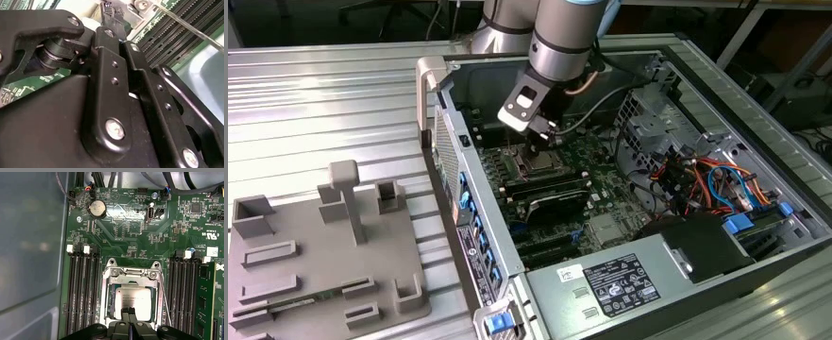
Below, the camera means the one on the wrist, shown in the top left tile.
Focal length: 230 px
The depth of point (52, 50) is 111 millimeters.
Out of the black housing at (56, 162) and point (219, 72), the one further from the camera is point (219, 72).
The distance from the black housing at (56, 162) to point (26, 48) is 54 millimeters.
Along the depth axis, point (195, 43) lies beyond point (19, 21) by 92 millimeters.
